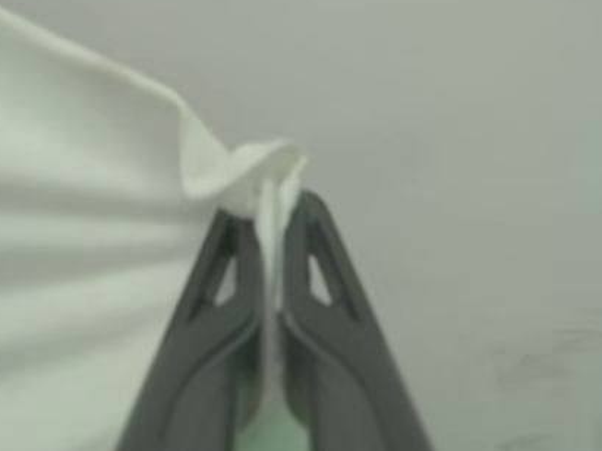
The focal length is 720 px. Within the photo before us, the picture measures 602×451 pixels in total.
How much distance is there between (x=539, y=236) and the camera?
0.490m

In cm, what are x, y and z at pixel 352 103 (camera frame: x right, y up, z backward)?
(3.1, 7.5, -43.4)

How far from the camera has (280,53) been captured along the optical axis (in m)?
0.415

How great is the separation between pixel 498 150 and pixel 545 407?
0.762ft

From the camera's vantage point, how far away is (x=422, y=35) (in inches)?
16.26

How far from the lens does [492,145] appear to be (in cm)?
45.3

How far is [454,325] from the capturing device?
0.528 meters

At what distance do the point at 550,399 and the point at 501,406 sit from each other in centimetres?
3.7

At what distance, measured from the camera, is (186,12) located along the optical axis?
399mm

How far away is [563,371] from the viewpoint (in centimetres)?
55.4

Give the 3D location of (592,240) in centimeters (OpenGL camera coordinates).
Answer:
(19.6, -0.9, -49.3)

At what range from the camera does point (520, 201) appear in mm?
475

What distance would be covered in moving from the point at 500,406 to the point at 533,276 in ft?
0.404

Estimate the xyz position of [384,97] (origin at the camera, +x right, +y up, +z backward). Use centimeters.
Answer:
(5.1, 7.8, -43.2)

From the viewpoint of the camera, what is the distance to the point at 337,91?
429 mm
